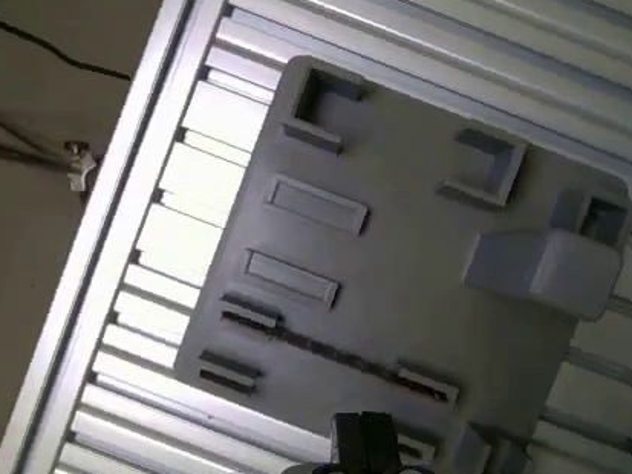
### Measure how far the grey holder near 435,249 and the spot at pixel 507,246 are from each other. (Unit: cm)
I'd say 7.3 centimetres.

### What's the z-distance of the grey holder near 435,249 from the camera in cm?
Close to 35.6 centimetres.

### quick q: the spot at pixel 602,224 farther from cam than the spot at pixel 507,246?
yes

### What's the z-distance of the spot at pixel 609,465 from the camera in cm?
Approximately 36.3 centimetres.

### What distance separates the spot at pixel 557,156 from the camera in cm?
It's about 35.6 centimetres away.

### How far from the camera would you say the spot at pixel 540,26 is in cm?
36.4 centimetres or so.

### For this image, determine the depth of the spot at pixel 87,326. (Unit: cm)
That's 36.4 centimetres.

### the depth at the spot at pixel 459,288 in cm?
Its depth is about 35.6 centimetres.

